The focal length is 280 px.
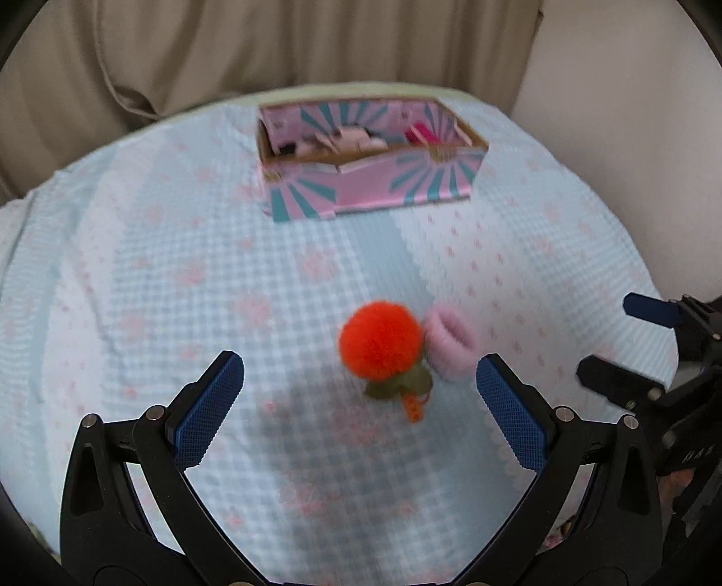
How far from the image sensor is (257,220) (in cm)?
37.7

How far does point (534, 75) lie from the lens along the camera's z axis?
622mm

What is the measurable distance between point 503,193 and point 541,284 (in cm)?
21.2

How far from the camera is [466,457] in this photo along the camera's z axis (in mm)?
227

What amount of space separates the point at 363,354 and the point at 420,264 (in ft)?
0.52

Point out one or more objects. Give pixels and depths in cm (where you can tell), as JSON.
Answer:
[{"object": "bed", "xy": [158, 280], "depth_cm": 30.3}, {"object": "pink fluffy hair tie", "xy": [451, 345]}, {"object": "orange pompom", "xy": [380, 339], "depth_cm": 25.9}]

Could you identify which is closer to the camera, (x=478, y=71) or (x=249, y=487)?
(x=249, y=487)

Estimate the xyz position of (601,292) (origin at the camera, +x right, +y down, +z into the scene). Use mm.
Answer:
(434, 23, 365)

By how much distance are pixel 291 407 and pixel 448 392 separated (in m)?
0.16

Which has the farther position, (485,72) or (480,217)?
(485,72)

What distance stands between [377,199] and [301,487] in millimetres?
344

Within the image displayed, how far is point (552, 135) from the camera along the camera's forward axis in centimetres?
66.4

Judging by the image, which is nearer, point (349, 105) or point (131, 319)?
point (131, 319)

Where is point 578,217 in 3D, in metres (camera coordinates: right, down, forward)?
(0.492, -0.141, 0.478)

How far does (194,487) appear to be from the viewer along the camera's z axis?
0.18 metres

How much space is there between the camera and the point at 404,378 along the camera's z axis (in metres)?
0.26

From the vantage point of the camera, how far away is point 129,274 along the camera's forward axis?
0.983 ft

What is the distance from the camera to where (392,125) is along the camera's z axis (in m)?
0.42
